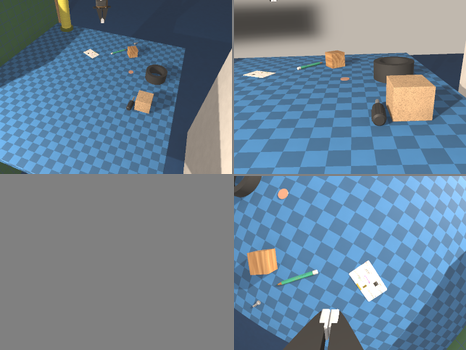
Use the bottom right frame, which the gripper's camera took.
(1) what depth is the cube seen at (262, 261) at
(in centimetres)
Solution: That's 27.5 cm.
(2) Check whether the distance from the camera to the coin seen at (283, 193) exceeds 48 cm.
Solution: No
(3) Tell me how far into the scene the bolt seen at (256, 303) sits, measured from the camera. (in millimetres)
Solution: 331 mm, roughly.
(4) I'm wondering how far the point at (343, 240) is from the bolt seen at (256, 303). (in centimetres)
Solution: About 27.5 cm, straight-line.
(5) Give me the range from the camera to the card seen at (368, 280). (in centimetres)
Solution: I'd estimate 34.1 cm.
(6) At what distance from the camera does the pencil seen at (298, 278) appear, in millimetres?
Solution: That's 325 mm.
